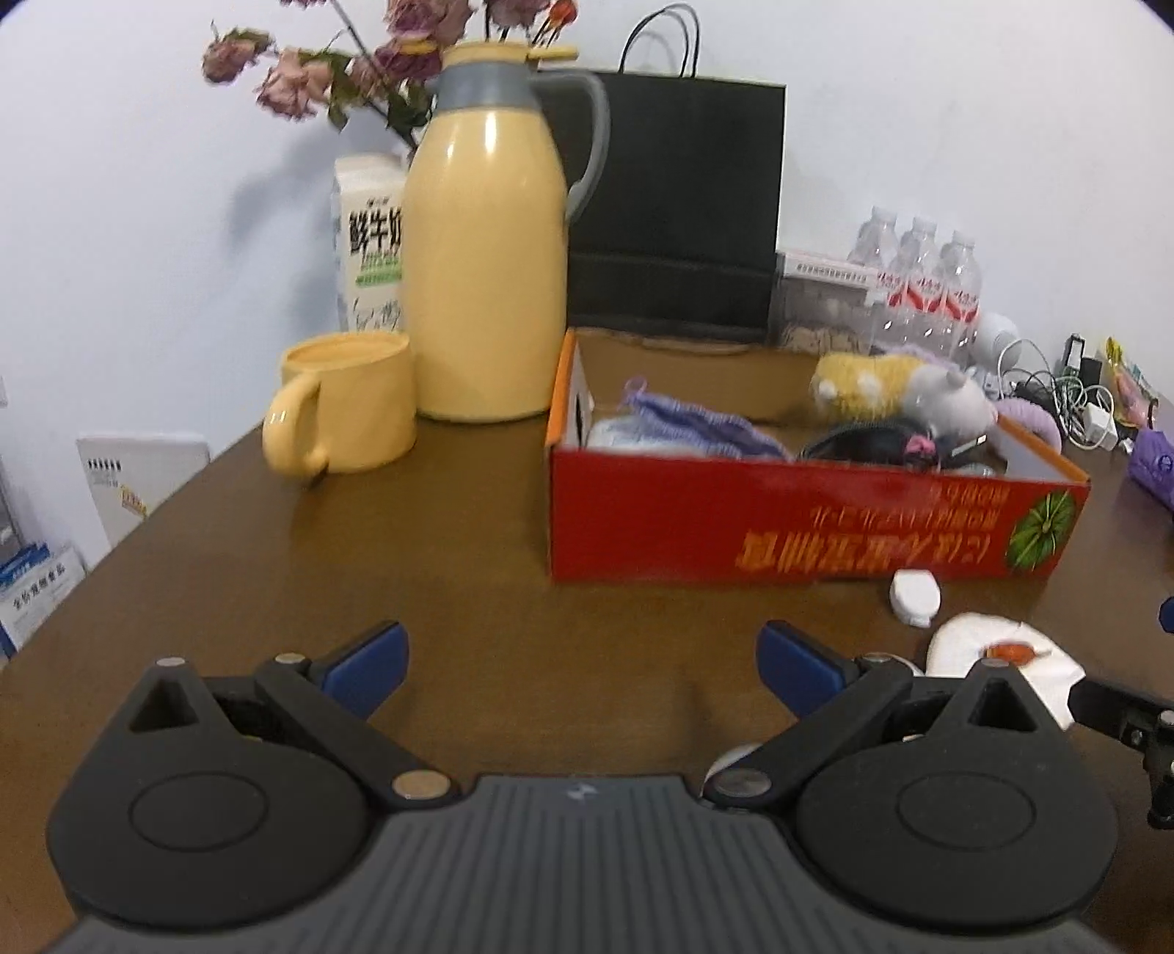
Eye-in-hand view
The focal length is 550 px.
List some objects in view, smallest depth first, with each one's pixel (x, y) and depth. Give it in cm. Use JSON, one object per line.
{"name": "white bottle cap", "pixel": [915, 595], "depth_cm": 23.4}
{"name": "red cardboard box", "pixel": [613, 516], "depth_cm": 23.7}
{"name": "purple cloth", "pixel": [716, 434], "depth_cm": 27.8}
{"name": "yellow plush toy", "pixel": [945, 401], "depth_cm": 29.1}
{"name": "pink dried flower", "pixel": [289, 89], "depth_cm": 32.7}
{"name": "yellow mug", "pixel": [345, 402], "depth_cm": 32.8}
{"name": "pink dried flower", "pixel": [398, 65], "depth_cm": 35.4}
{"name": "yellow thermos jug", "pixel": [488, 209], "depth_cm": 35.9}
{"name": "pink dried flower", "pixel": [368, 80], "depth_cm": 41.3}
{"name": "milk carton", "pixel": [367, 191], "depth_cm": 43.1}
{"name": "plastic water bottle", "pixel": [961, 273], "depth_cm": 54.3}
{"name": "plastic water bottle", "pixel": [877, 246], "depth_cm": 55.3}
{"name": "plastic water bottle", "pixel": [918, 301], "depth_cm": 55.4}

